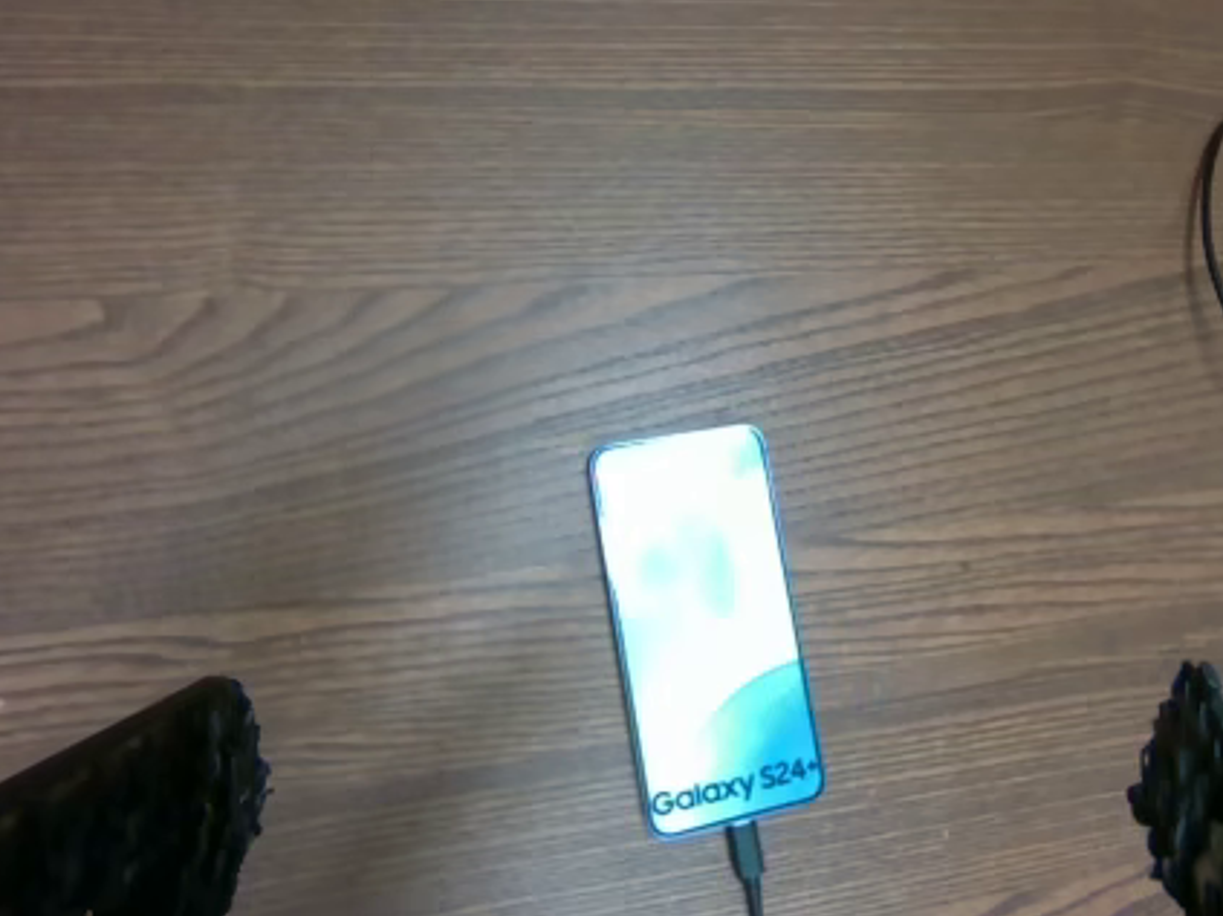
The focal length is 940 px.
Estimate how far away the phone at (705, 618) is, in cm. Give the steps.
True span ≈ 15.8 cm
Opposite edges: (674, 433), (739, 821)
Apparent span = sqrt((739 - 674)^2 + (821 - 433)^2) = 393 px
Distance = focal length * true span / apparent span = 940 * 15.8 / 393 = 37.8 cm
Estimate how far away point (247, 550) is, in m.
0.354
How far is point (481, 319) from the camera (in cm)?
39.2
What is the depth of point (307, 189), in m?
0.384
